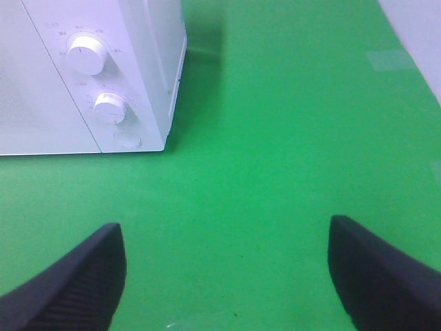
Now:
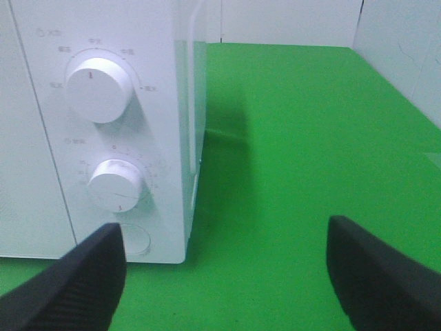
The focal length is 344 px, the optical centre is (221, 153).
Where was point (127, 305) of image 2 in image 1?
[132, 175]
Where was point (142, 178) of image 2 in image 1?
[125, 102]
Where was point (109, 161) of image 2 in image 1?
[103, 94]
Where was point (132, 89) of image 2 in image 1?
[106, 52]
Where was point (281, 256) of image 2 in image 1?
[231, 143]
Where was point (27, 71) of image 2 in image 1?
[44, 46]
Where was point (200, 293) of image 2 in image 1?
[175, 167]
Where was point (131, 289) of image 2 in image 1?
[134, 167]
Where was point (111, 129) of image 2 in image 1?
[100, 76]
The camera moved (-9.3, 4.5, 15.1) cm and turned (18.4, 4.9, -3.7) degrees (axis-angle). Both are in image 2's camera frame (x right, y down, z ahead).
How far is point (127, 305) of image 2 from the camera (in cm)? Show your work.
Same point in image 1: (132, 175)
Lens distortion: small
With the camera's turn undone = (132, 175) rotated by (-18.4, -4.9, 3.7) degrees = (86, 287)
Parallax in x = 86 - 127 = -41 px
Pixels from centre = 86 - 221 = -135 px
Depth = (focal length * move right - pixels from centre * move ahead) / parallax = (344 * (-9.3) - (-135) * 15.1) / (-41) = (-3199.2 - (-2038.5)) / (-41) = -1160.7 / (-41) = 28.3 cm
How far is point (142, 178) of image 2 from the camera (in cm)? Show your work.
Same point in image 1: (125, 102)
Lens distortion: small
With the camera's turn undone = (125, 102) rotated by (-18.4, -4.9, 3.7) degrees = (92, 206)
Parallax in x = 92 - 142 = -50 px
Pixels from centre = 92 - 221 = -129 px
Depth = (focal length * move right - pixels from centre * move ahead) / parallax = (344 * (-9.3) - (-129) * 15.1) / (-50) = (-3199.2 - (-1947.9)) / (-50) = -1251.3 / (-50) = 25.0 cm
